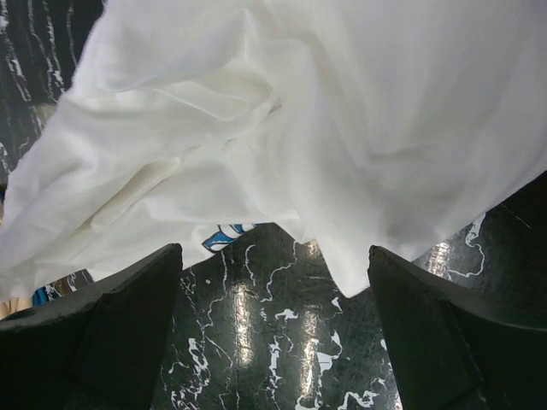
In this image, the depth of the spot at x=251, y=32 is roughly 17.1 centimetres.
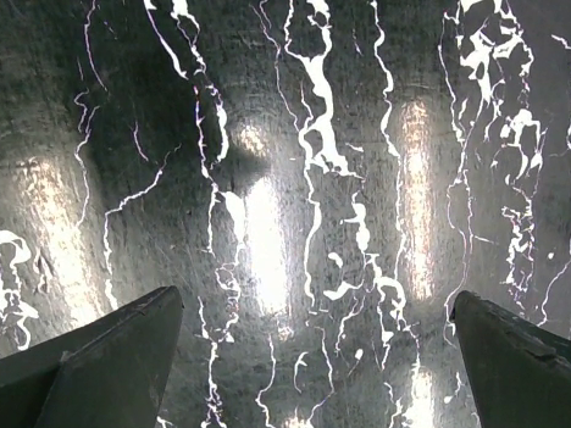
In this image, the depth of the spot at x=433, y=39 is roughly 25.1 centimetres.
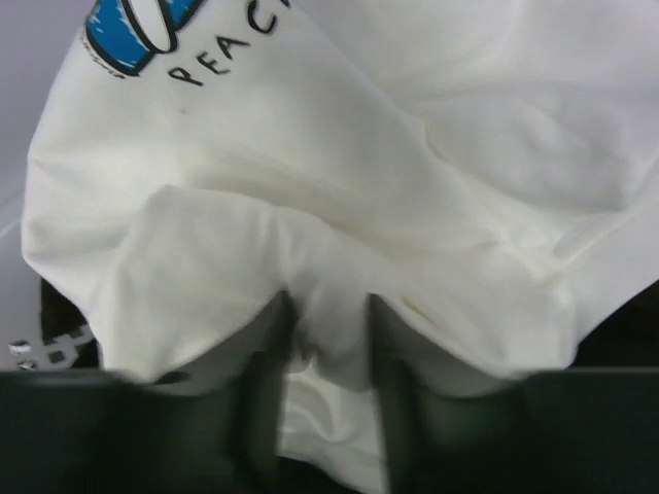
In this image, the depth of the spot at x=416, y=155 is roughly 15.6 centimetres.
